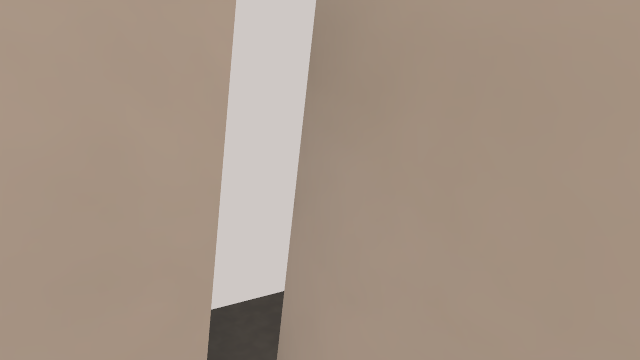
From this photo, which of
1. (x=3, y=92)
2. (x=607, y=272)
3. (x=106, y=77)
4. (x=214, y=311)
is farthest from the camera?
(x=214, y=311)

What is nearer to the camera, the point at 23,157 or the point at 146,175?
the point at 23,157

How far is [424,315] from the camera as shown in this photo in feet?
0.679

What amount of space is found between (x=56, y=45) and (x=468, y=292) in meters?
0.291

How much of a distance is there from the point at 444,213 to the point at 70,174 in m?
0.244

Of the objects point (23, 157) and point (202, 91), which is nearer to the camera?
point (23, 157)

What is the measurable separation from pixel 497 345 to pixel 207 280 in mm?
225

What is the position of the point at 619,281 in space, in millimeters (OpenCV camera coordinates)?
(131, 44, 136)

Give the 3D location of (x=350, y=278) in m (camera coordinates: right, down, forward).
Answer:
(0.026, 0.083, 0.260)

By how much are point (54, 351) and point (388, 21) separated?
335 millimetres

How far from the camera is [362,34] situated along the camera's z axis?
0.833 ft

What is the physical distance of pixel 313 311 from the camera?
296mm

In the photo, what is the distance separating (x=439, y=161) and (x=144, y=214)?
21.7cm

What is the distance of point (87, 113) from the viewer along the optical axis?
0.668ft

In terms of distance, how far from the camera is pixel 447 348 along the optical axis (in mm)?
195

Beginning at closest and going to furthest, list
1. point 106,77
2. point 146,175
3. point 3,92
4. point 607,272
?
point 607,272, point 3,92, point 106,77, point 146,175

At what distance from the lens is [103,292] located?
8.91 inches

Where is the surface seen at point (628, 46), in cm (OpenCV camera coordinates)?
(13.4, -5.8, 13.5)

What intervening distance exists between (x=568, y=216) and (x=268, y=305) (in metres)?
0.982

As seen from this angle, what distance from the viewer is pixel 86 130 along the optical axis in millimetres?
205

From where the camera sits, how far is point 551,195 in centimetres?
15.5

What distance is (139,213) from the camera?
0.764 feet
